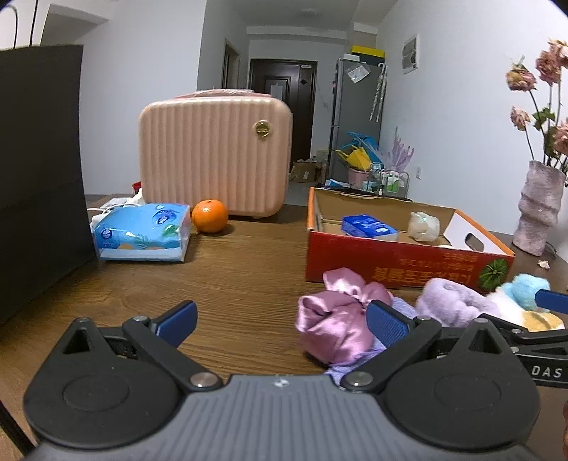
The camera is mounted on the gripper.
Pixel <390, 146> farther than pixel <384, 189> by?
0.47 m.

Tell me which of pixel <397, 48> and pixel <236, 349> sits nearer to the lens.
Pixel <236, 349>.

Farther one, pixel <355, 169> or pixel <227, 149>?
Pixel <355, 169>.

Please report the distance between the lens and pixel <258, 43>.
3.79 m.

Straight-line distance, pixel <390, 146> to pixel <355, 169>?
0.45 m.

